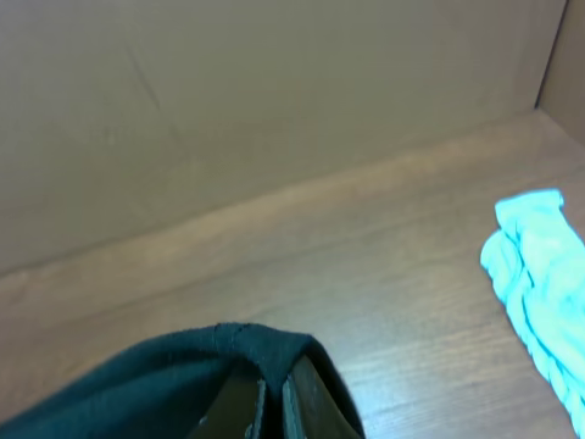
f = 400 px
A string stretched from pixel (x=313, y=50) to pixel (x=79, y=295) would measure 0.623 m.
Seen from the camera, pixel (x=356, y=154) lies at a depth of 0.785 m.
Pixel (x=550, y=65) lies at roughly 0.718 m from the camera.
From the viewpoint of this photo, pixel (x=389, y=33) is 0.611 m away.
